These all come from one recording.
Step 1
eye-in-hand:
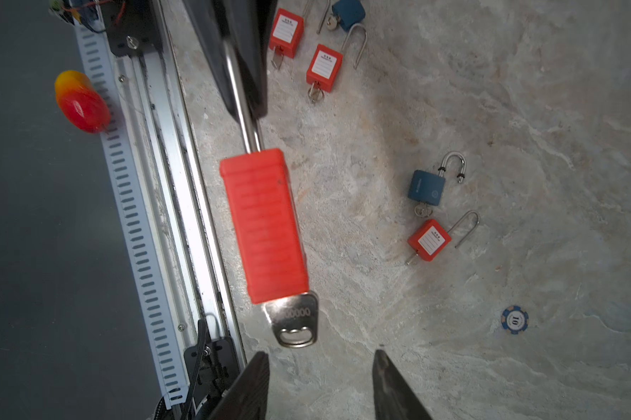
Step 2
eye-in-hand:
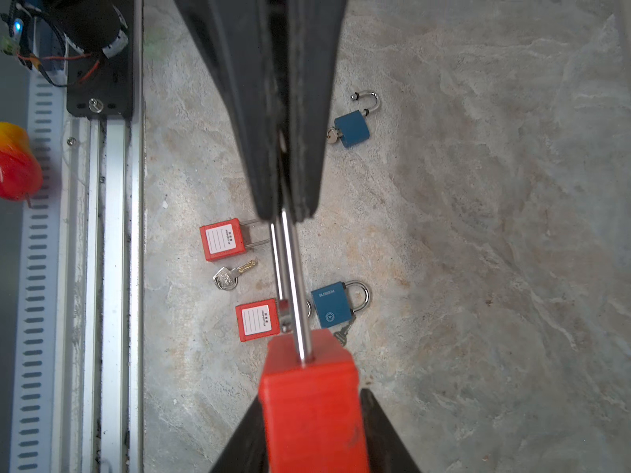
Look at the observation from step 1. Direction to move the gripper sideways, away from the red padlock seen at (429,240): left.
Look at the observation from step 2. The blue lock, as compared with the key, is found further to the right in the image.
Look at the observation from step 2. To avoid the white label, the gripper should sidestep right.
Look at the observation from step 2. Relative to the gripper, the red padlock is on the left.
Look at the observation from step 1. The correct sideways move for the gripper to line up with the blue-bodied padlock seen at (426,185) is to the right.
